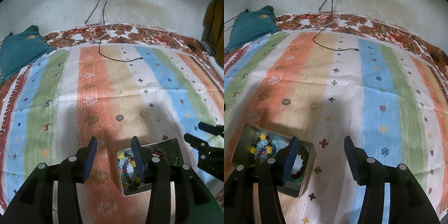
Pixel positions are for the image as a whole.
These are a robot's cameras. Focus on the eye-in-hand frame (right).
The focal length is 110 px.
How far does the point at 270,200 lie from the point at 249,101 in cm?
30.7

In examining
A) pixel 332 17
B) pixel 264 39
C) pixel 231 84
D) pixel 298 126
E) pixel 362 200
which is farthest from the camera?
pixel 332 17

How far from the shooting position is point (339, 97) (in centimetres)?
28.6

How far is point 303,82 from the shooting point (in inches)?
11.92

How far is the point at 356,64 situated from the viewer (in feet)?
1.200

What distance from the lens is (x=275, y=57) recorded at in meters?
0.360

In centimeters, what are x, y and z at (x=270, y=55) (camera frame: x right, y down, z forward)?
(-26.7, -24.4, 36.8)

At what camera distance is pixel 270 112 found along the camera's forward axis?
244 mm

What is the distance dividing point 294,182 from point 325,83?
10.28 inches

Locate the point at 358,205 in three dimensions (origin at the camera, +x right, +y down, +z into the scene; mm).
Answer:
(50, 181, 158)

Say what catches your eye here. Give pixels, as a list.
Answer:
- dark red bead bracelet [303, 168]
- coloured bead bracelet [263, 149]
- grey ring [287, 102]

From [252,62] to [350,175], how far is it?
0.537 metres

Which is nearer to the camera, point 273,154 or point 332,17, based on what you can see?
point 273,154

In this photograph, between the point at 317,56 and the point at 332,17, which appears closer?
the point at 317,56

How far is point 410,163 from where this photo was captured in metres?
0.211

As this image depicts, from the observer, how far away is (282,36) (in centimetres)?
46.5

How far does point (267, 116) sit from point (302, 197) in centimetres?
20.1

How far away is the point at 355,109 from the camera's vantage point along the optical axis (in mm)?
271
